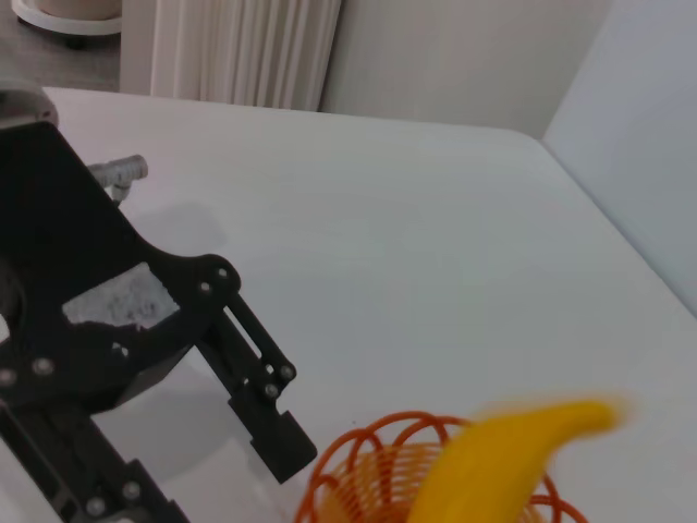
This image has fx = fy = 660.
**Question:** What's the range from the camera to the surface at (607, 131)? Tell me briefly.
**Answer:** Approximately 55 cm.

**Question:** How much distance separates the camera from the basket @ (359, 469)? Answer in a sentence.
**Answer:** I'd say 27 cm.

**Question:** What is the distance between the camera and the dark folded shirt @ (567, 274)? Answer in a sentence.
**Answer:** I don't see a dark folded shirt.

